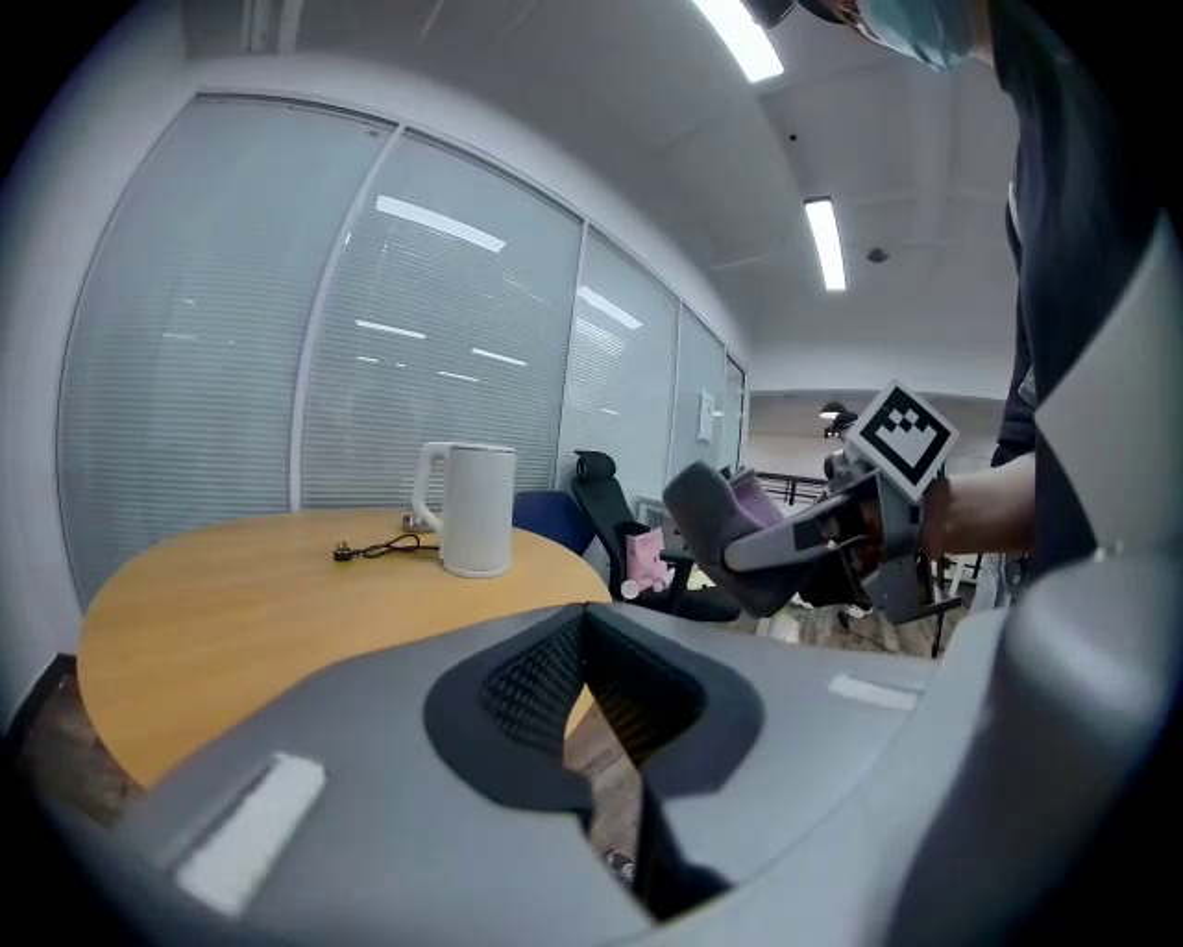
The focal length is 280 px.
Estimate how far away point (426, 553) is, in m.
0.573
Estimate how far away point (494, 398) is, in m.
1.138
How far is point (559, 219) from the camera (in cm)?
122.3
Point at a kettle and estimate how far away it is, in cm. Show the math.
Position in the image: (475, 511)
Opposite edges: (410, 505), (512, 513)
Size in pixels = sqrt((512 - 410)^2 + (513 - 505)^2) = 102 px
Physical size ≈ 20.2 cm
Depth = focal length * physical size / size in pixels = 280 * 20.2 / 102 = 55.5 cm
